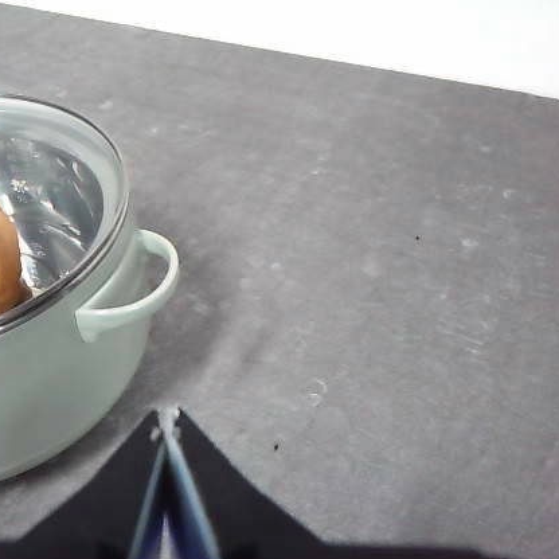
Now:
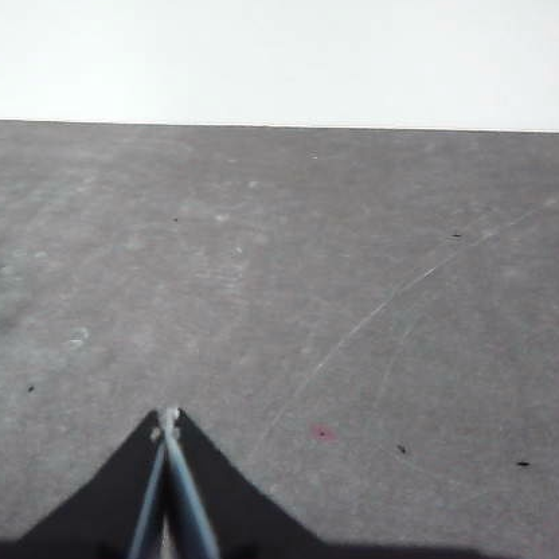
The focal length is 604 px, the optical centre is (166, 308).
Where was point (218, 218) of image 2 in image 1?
[465, 244]
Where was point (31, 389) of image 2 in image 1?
[276, 447]
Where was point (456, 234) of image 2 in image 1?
out of view
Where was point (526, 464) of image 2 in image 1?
out of view
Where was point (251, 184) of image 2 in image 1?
[506, 194]
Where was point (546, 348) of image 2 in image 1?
out of view
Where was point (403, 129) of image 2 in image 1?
out of view
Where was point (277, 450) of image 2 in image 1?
out of view
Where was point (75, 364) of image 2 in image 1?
[316, 426]
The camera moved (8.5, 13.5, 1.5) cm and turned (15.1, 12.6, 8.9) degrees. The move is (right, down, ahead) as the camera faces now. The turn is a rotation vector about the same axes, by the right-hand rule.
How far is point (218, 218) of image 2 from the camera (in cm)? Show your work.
Match in image 1: (465, 244)
Lens distortion: small
Without the rotation = (465, 244) rotated by (-15.1, -12.6, -8.9) degrees = (313, 371)
Disparity in y = 371 - 218 = 153 px
Pixels from centre = 371 - 308 = 63 px
Depth = (focal length * move down - pixels from centre * move ahead) / disparity = (604 * 13.5 - 63 * 1.5) / 153 = (8154 - 94.5) / 153 = 8059.5 / 153 = 52.7 cm
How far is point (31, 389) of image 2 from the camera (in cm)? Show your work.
Match in image 1: (276, 447)
Lens distortion: small
Without the rotation = (276, 447) rotated by (-15.1, -12.6, -8.9) degrees = (181, 614)
Disparity in y = 614 - 389 = 225 px
Pixels from centre = 614 - 308 = 306 px
Depth = (focal length * move down - pixels from centre * move ahead) / disparity = (604 * 13.5 - 306 * 1.5) / 225 = (8154 - 459) / 225 = 7695 / 225 = 34.2 cm
